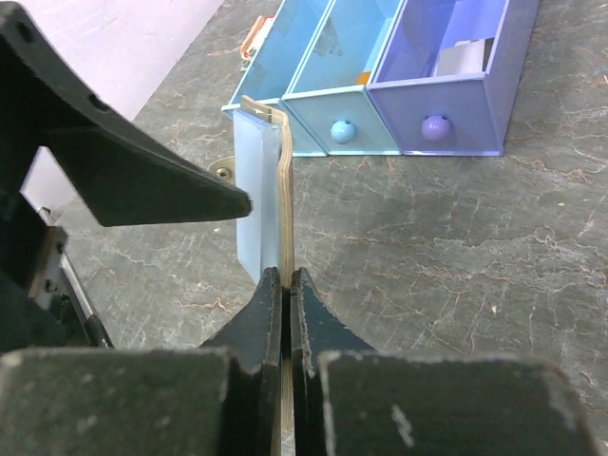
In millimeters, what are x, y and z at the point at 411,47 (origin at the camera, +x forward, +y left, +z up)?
(312, -81, 136)

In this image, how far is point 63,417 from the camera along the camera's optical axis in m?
0.030

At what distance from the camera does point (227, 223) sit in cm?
41.0

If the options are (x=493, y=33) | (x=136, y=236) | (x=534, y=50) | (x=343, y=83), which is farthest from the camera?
(x=136, y=236)

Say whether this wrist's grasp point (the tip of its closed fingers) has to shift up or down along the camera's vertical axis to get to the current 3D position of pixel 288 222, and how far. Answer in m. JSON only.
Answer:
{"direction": "up", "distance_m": 0.019}

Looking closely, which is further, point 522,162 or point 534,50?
point 534,50

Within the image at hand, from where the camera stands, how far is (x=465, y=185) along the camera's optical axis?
288 mm

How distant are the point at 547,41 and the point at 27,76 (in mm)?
335

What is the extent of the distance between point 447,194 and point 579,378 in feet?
0.446

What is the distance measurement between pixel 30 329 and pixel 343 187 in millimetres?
253

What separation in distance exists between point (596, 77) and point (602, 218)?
0.347 ft

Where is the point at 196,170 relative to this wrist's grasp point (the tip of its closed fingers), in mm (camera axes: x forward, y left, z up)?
(31, 42, 43)

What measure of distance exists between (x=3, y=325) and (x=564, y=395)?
0.509 ft

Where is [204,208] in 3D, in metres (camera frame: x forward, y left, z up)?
(0.196, 0.048, 0.009)

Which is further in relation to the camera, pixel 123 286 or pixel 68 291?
pixel 68 291

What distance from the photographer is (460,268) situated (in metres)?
0.263

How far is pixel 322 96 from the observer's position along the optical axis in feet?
0.974

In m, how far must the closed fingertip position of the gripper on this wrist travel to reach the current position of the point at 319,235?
0.191

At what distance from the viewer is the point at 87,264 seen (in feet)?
1.738

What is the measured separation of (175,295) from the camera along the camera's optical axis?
1.321 ft

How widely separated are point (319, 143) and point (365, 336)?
6.76 inches

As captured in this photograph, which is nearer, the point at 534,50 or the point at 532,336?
the point at 532,336

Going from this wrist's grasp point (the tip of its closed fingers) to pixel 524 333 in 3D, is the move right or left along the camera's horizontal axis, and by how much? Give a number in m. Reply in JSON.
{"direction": "right", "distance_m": 0.127}

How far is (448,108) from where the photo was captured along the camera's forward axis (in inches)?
10.26

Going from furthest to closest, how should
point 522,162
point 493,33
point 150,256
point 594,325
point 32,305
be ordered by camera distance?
point 150,256, point 493,33, point 522,162, point 594,325, point 32,305

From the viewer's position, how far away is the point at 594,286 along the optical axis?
220mm

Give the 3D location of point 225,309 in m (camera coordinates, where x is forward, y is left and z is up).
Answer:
(0.357, 0.069, -0.071)
